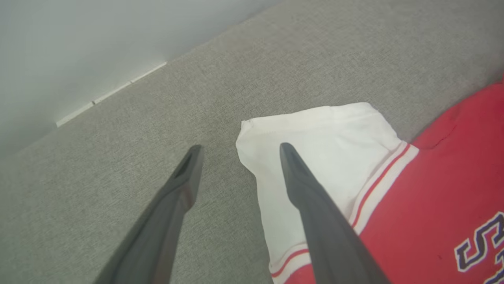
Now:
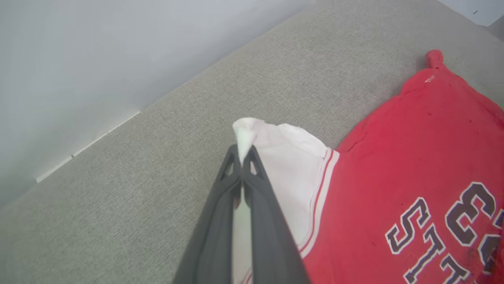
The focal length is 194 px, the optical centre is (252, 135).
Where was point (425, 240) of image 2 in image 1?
[496, 261]
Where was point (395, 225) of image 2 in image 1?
[467, 240]
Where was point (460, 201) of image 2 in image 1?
out of view
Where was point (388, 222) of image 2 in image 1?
[460, 236]
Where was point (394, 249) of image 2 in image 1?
[461, 266]
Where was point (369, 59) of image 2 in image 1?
[464, 32]
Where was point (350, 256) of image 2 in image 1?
[413, 268]
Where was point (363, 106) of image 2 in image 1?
[452, 90]
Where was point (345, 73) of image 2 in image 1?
[434, 45]
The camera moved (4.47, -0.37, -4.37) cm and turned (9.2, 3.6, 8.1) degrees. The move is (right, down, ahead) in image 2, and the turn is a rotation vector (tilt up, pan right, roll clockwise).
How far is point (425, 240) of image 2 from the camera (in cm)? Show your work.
Same point in image 1: (496, 261)
Lens distortion: too large to triangulate
Depth ≈ 19.6 cm
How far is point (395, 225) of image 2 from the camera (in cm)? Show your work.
Same point in image 1: (467, 240)
Lens distortion: too large to triangulate
Depth ≈ 20.1 cm
